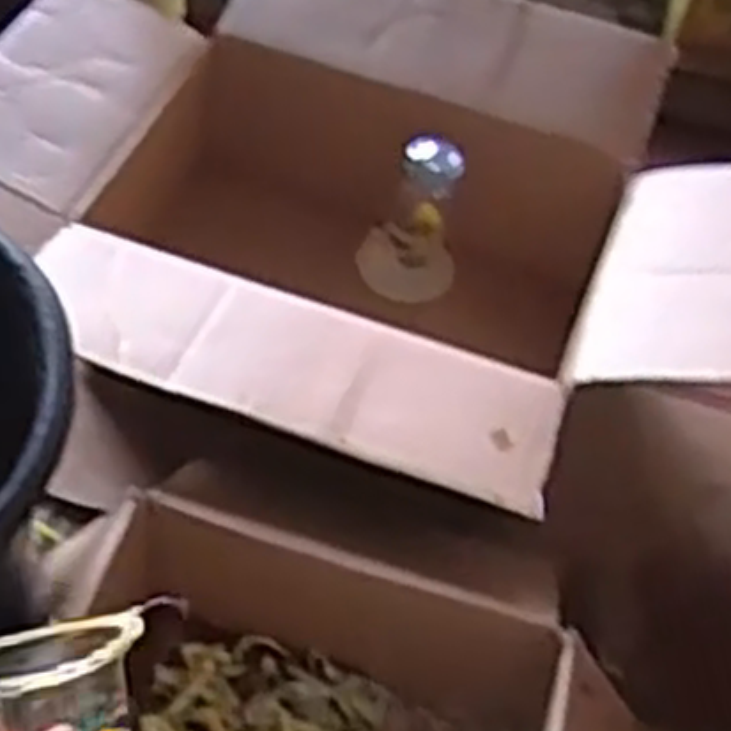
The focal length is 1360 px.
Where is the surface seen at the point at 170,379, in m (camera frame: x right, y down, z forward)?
(-0.111, 0.008, 0.774)

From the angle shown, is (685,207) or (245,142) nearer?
(685,207)

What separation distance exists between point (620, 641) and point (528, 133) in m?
0.36

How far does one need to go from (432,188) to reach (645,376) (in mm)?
232

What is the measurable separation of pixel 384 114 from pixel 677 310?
1.029 feet

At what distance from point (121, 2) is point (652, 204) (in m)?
0.41

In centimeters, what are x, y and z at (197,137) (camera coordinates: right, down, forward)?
(-12.9, -17.6, 103.4)

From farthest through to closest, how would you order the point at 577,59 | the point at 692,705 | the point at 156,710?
the point at 577,59 → the point at 692,705 → the point at 156,710

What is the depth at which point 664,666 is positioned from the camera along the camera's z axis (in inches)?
35.17

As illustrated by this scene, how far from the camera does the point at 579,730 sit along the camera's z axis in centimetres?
70.8

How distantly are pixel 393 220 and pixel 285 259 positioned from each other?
97 mm

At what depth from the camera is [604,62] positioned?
984 millimetres

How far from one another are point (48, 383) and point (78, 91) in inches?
12.58

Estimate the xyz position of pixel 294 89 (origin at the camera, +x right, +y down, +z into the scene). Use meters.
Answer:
(-0.054, -0.210, 1.023)

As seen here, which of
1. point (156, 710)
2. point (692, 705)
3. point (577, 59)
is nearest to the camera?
point (156, 710)

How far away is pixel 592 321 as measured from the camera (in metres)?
0.87

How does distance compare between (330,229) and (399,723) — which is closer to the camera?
(399,723)

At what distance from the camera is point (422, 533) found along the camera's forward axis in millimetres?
847

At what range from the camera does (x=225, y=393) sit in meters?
0.77

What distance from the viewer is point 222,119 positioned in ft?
3.39

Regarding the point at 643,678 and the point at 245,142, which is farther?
the point at 245,142

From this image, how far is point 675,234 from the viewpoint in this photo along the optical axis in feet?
2.97

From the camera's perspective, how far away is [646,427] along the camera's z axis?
0.99 m
